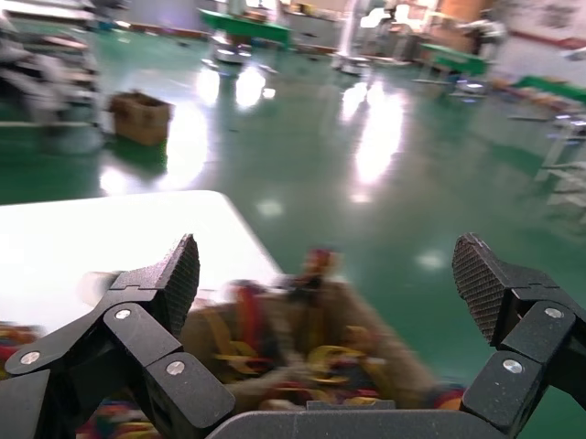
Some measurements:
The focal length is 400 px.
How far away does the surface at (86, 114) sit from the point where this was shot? about 263.1 centimeters
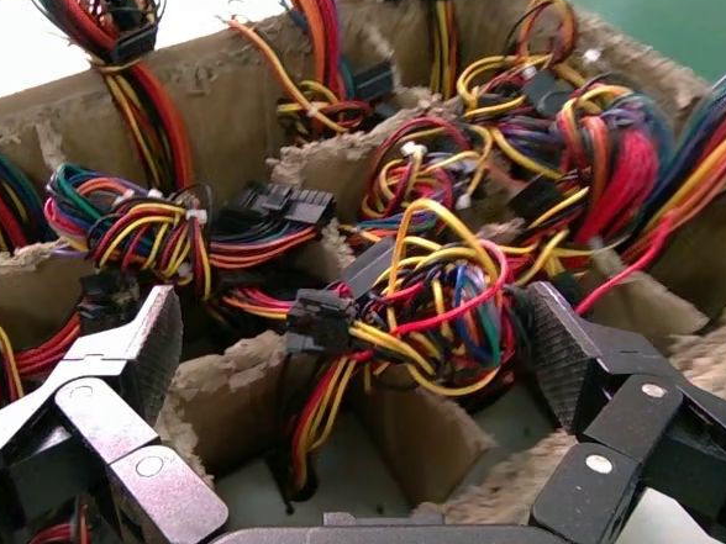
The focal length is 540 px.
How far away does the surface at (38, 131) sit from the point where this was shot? about 23.3 centimeters
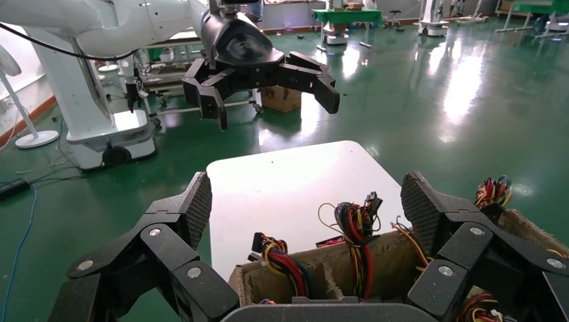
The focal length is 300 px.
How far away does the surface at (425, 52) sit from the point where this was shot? about 411.0 centimeters
